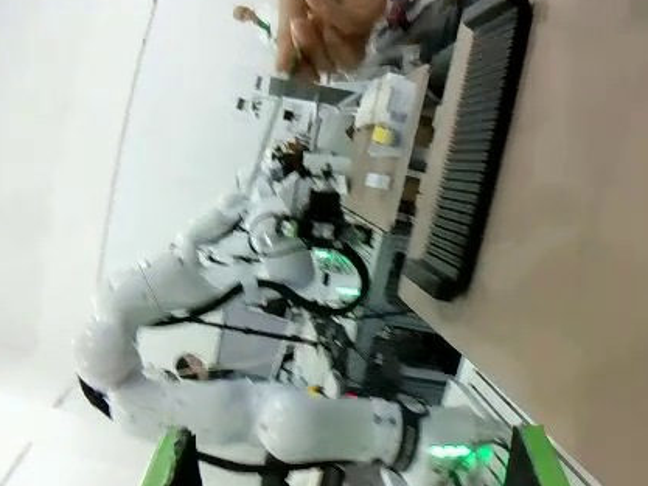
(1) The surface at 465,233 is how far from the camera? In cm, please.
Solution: 79.3 centimeters
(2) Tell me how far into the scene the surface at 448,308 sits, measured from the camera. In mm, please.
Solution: 851 millimeters
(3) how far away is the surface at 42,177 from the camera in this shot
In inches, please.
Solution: 188.7 inches
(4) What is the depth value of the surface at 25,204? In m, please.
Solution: 4.803 meters
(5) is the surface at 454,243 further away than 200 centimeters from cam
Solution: No
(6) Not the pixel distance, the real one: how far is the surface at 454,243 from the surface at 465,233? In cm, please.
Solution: 3.9 centimeters
